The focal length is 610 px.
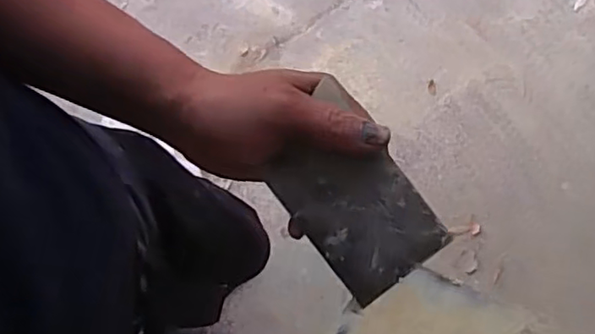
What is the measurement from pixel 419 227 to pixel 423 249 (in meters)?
0.015

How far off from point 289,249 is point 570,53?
0.928 metres

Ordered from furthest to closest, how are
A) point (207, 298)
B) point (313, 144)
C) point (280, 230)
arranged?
point (280, 230)
point (207, 298)
point (313, 144)

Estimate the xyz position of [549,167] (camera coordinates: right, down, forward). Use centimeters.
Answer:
(66.7, 0.0, 155.6)

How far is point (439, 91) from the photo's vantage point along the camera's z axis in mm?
1599

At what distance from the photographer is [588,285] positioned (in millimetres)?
1461

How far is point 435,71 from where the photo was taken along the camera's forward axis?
1609 mm

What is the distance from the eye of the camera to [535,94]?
159.6 cm

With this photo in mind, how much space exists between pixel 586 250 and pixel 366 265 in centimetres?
131.0

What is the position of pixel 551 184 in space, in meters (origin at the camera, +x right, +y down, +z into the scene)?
(0.667, 0.047, 1.544)

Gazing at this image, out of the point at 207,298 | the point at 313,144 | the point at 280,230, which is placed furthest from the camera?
the point at 280,230

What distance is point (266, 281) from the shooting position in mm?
1485

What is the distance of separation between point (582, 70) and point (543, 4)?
0.707ft

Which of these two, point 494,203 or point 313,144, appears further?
point 494,203

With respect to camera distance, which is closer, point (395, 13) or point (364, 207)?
point (364, 207)

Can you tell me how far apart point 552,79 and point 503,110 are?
0.166 meters

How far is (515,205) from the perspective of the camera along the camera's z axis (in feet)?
5.051

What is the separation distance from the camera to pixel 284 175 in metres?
0.390

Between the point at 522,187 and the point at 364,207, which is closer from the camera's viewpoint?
the point at 364,207

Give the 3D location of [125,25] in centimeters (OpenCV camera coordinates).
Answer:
(-11.3, -9.3, 41.5)

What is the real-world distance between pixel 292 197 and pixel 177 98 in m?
0.095

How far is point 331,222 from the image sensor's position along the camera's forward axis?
389 mm

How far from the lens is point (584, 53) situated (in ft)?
5.263
